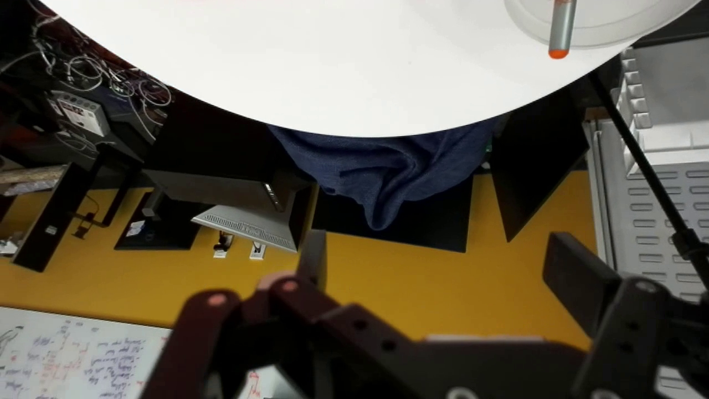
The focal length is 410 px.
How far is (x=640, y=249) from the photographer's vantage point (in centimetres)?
107.6

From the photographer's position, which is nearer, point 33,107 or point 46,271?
point 33,107

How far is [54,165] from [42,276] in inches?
30.70

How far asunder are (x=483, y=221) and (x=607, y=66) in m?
0.607

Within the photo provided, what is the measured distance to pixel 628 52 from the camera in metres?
1.129

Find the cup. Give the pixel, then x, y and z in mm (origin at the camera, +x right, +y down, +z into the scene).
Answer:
(626, 25), at (142, -92, 214)

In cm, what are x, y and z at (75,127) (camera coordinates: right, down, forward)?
(-147.6, -38.1, 213.4)

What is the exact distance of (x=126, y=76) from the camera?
1689 mm

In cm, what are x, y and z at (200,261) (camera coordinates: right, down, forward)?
(-73.4, 29.1, 190.9)

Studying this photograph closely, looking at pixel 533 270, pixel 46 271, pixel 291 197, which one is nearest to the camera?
pixel 533 270

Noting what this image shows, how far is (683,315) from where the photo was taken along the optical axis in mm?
112

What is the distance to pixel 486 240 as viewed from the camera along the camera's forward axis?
1411 mm

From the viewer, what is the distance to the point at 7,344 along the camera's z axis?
2.156 metres

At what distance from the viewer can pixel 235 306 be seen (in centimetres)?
10.6

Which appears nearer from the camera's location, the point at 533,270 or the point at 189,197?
the point at 533,270

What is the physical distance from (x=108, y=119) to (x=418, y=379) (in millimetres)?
2374

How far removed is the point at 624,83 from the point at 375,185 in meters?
0.853

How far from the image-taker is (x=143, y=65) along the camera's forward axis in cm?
45.8
